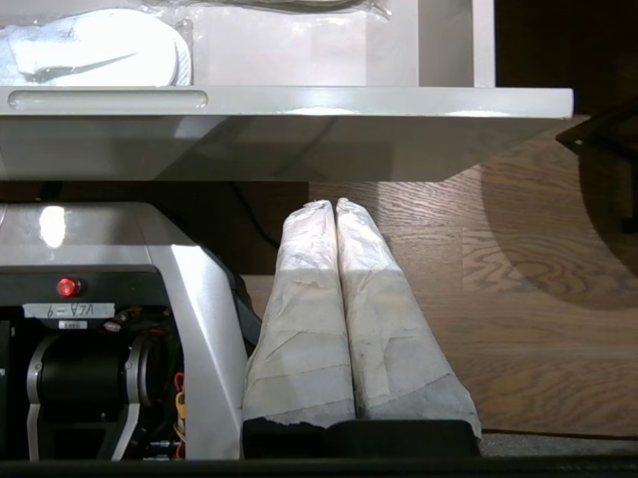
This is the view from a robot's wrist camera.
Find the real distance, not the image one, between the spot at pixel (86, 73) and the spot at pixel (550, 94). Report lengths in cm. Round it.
41 cm.

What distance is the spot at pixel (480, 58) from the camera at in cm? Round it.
31 cm.

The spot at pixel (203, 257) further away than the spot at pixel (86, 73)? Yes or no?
Yes.

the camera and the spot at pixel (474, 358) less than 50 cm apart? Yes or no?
No.

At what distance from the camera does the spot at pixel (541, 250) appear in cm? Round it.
85 cm.

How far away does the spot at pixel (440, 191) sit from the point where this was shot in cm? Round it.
85 cm.

